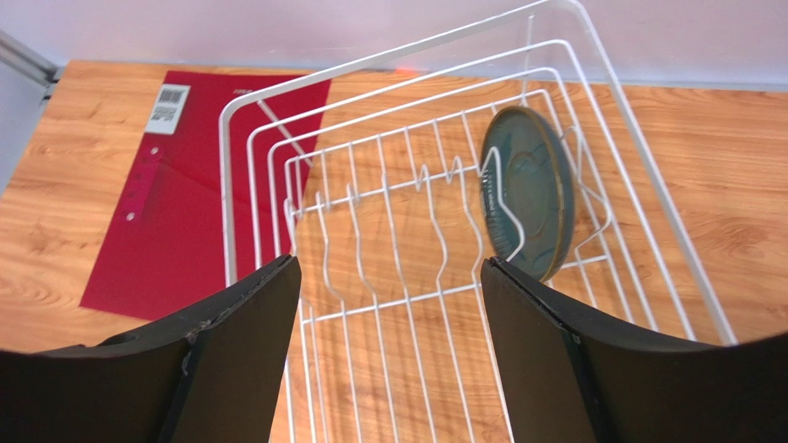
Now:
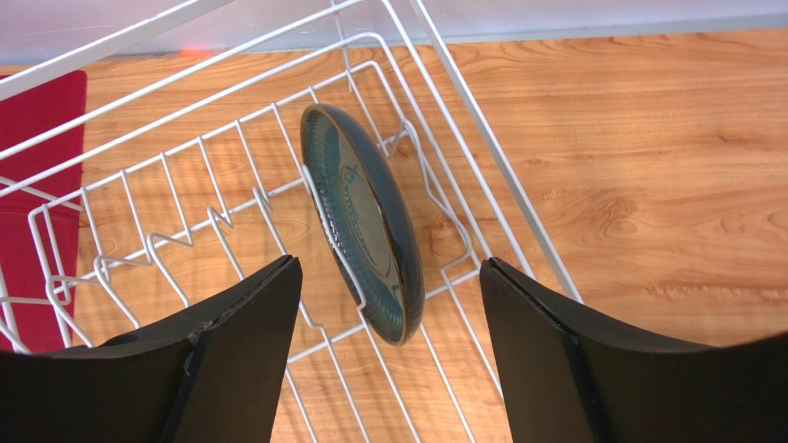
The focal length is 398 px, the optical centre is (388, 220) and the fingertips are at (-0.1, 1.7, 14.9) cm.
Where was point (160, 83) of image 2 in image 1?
[384, 89]
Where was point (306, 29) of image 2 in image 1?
[493, 63]
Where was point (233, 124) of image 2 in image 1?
[430, 121]
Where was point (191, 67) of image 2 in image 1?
[407, 81]
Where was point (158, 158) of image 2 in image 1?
[374, 137]
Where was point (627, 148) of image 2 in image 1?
[763, 185]
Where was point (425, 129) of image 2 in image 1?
[583, 147]
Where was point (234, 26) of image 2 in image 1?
[439, 56]
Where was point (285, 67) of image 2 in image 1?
[471, 87]
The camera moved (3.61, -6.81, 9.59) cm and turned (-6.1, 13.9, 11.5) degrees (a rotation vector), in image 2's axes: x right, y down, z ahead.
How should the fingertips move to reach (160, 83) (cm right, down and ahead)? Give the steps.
Match in image 1: (384, 89)
Lens distortion: small
Corrected for the turn = (384, 89) rotated by (6.1, -13.9, -11.5) degrees = (250, 47)
Shift in x = 250 - 160 = 90 px
Pixels from centre = 250 - 388 = -138 px
Depth = (focal length × move right - pixels from centre × move ahead) / shift = (398 × 3.61 - (-138) × 9.59) / 90 = (1436.78 - (-1323.42)) / 90 = 2760.2 / 90 = 30.7 cm
Right of the camera ≈ -17.8 cm
Down from the camera ≈ -10.7 cm
Offset = (right, down, depth) - fingertips = (-17.8, -10.7, 30.7) - (-0.1, 1.7, 14.9) = (-17.7, -12.4, 15.8) cm
Between the fingers? no
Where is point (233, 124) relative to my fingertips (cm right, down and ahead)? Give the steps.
Match in image 1: (430, 121)
Lens distortion: small
Corrected for the turn = (430, 121) rotated by (6.1, -13.9, -11.5) degrees = (307, 77)
Shift in x = 307 - 233 = 74 px
Pixels from centre = 307 - 388 = -81 px
Depth = (focal length × move right - pixels from centre × move ahead) / shift = (398 × 3.61 - (-81) × 9.59) / 74 = (1436.78 - (-776.79)) / 74 = 2213.57 / 74 = 29.9 cm
Right of the camera = (x - centre x) × depth / focal length = (233 - 388) × 29.9 / 398 = -11.6 cm
Down from the camera = (y - centre y) × depth / focal length = (124 - 220) × 29.9 / 398 = -7.2 cm
Offset = (right, down, depth) - fingertips = (-11.6, -7.2, 29.9) - (-0.1, 1.7, 14.9) = (-11.5, -8.9, 15.0) cm
Between the fingers? no
